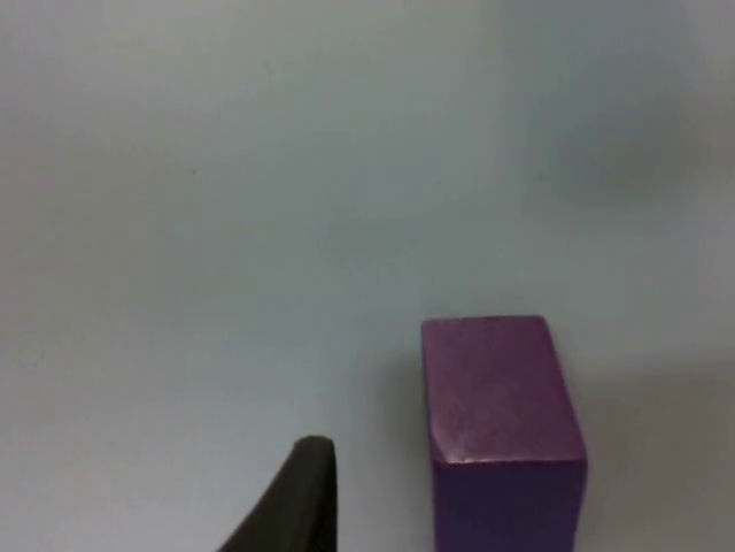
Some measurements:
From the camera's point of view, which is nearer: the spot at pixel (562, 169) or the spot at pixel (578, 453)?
That would be the spot at pixel (578, 453).

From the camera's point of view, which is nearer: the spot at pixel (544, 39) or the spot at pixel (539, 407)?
That would be the spot at pixel (539, 407).

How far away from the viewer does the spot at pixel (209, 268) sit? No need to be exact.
Close to 16 centimetres.

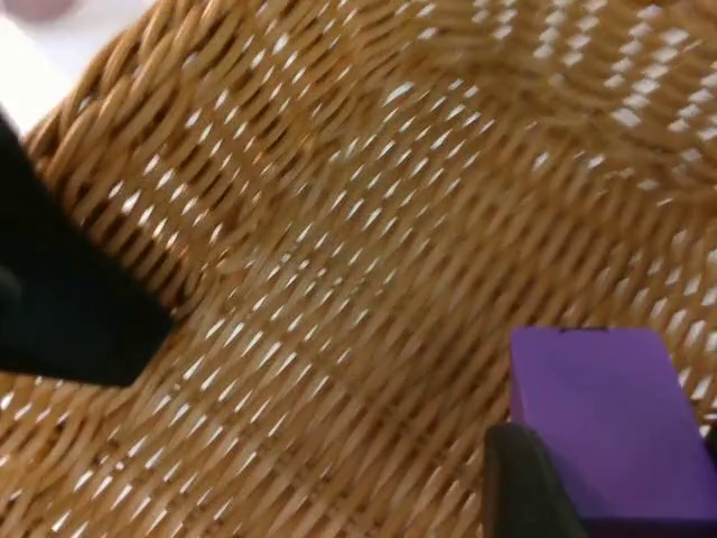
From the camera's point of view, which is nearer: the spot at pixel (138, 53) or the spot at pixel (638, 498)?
That would be the spot at pixel (638, 498).

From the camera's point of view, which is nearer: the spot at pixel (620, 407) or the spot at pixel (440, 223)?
That would be the spot at pixel (620, 407).

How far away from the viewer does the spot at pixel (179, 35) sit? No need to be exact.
Close to 16 centimetres.

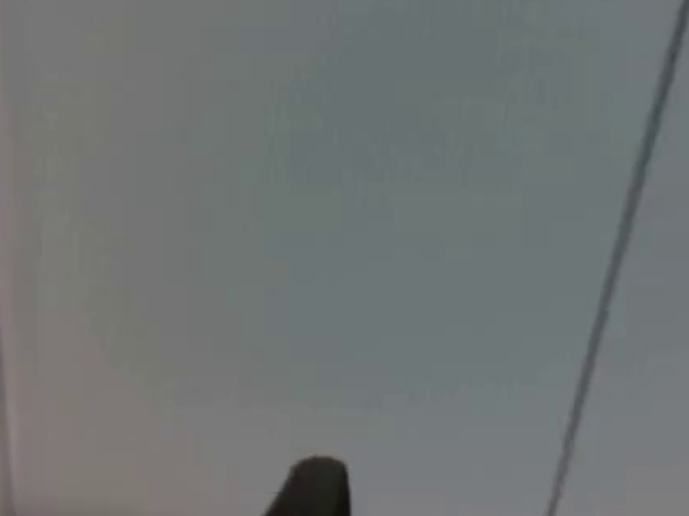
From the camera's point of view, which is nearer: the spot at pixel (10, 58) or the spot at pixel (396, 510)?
That would be the spot at pixel (10, 58).

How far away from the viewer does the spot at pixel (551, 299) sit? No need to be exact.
Close to 60 centimetres.

